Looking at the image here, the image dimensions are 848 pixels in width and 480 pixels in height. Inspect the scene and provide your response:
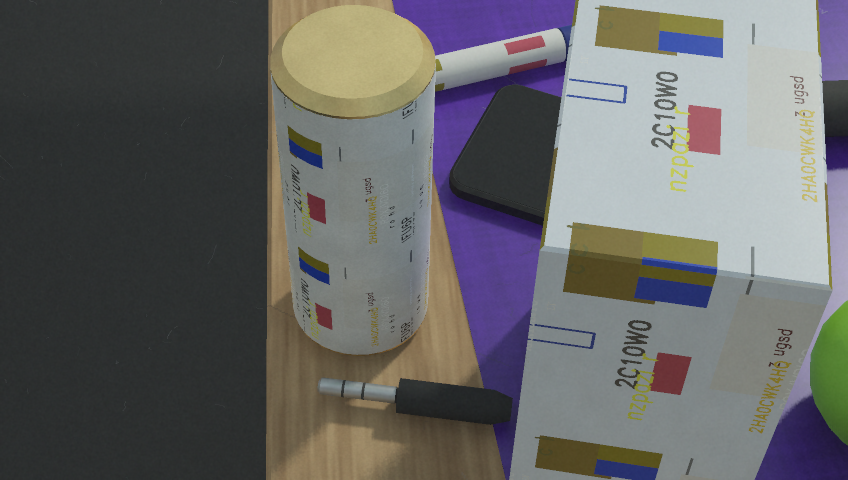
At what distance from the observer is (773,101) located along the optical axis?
28.8 centimetres

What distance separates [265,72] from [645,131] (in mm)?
1764

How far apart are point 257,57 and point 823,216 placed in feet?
5.958

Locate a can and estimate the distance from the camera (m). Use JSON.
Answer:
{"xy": [356, 174], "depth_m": 0.418}

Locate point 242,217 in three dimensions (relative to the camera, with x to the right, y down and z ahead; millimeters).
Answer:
(-253, -31, 1809)

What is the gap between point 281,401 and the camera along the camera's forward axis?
0.485 meters

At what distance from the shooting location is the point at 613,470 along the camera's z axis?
31.6 centimetres

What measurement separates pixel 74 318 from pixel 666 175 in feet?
4.950

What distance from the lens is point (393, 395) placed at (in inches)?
18.74

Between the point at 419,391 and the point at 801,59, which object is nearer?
the point at 801,59

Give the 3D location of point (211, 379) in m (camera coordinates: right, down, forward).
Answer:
(-0.268, 0.176, 1.630)

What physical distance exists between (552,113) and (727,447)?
0.295m

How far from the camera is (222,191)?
1840 mm

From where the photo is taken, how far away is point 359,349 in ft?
1.610

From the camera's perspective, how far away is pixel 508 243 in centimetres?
53.7

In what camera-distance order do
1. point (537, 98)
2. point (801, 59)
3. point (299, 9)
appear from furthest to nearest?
point (299, 9) > point (537, 98) > point (801, 59)

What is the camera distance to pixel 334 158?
16.25 inches

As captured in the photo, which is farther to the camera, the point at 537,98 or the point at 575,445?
the point at 537,98
